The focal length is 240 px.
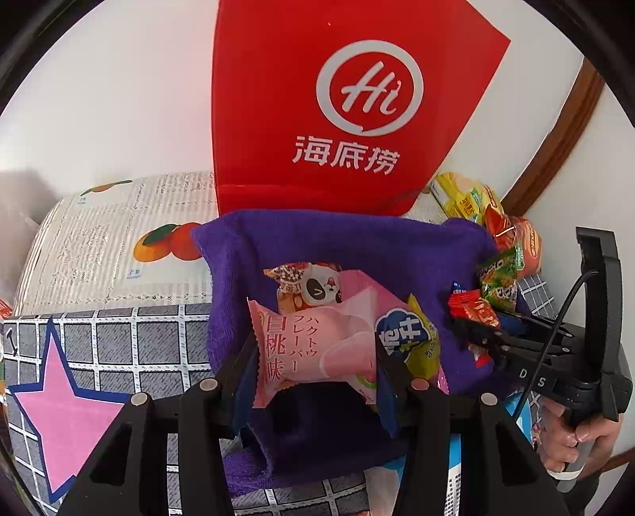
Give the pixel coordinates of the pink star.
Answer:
[67,413]

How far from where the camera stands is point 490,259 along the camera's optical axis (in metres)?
0.248

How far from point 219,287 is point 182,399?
4.34 inches

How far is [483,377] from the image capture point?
19.8cm

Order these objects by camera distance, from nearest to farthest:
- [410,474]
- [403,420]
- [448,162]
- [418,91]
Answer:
[410,474] → [403,420] → [418,91] → [448,162]

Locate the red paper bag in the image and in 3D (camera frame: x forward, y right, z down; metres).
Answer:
(349, 106), at (0.148, 0.027, -0.125)

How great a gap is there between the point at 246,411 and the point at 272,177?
18.5cm

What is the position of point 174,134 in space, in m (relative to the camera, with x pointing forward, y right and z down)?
(0.221, -0.166, -0.169)

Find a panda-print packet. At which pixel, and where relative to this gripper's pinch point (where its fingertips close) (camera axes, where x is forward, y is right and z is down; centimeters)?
(314, 285), offset (3.1, 0.1, -2.8)

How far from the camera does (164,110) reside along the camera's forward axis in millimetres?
189

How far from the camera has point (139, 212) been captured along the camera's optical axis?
8.64 inches

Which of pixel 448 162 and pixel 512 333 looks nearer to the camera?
pixel 512 333

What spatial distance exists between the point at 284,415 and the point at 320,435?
0.099ft

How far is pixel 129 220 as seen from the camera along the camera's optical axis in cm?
21.0

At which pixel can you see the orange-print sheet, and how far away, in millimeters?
[119,246], 192 millimeters

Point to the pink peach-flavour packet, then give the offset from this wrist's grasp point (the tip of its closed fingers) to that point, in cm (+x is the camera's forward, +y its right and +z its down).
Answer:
(314, 349), offset (-3.3, 0.1, -0.5)

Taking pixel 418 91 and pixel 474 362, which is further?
pixel 474 362

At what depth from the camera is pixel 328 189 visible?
222mm

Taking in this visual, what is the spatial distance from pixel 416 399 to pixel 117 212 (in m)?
0.320

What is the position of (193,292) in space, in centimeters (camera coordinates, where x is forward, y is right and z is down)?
(18.9, -10.1, 1.4)

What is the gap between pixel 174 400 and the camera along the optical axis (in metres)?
0.067

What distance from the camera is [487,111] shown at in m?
0.265

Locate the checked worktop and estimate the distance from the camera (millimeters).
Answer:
(130, 341), 149 millimeters
